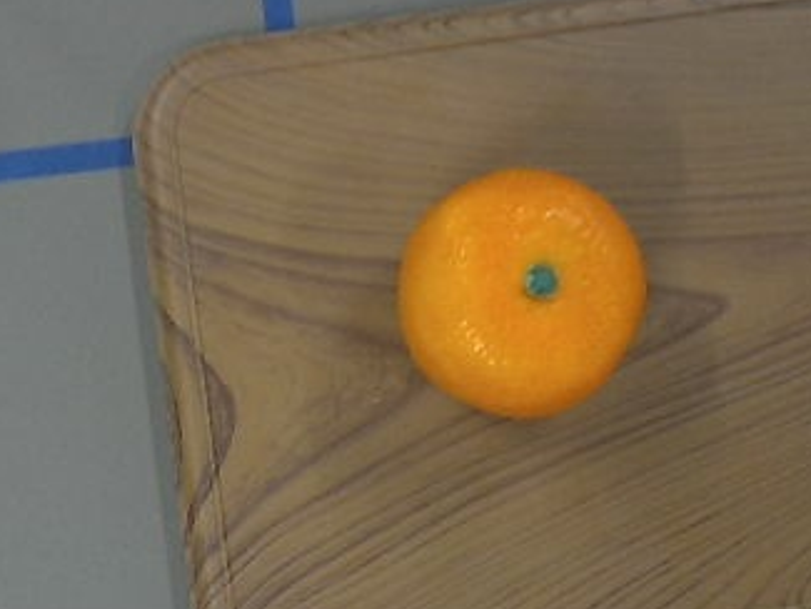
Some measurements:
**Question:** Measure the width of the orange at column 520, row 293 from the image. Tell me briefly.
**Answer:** The real-world width of the orange at column 520, row 293 is close to 6.9 cm.

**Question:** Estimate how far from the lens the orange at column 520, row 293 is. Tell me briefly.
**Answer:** The orange at column 520, row 293 appears at a camera distance of 32.6 cm.

